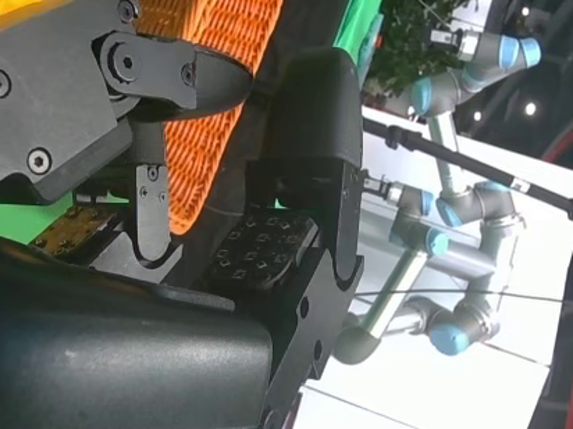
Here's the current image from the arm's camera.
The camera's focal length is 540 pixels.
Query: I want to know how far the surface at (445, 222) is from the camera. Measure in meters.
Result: The z-distance from the camera to the surface at (445, 222) is 1.96 m.
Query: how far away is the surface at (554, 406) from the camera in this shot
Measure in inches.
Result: The camera is separated from the surface at (554, 406) by 192 in.
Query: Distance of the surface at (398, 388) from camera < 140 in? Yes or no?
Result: yes
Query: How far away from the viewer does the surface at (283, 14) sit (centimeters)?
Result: Along the camera's viewing axis, the surface at (283, 14) is 105 cm out.
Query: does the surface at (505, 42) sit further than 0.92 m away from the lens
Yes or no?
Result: yes
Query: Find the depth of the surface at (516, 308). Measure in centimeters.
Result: The surface at (516, 308) has a depth from the camera of 212 cm.
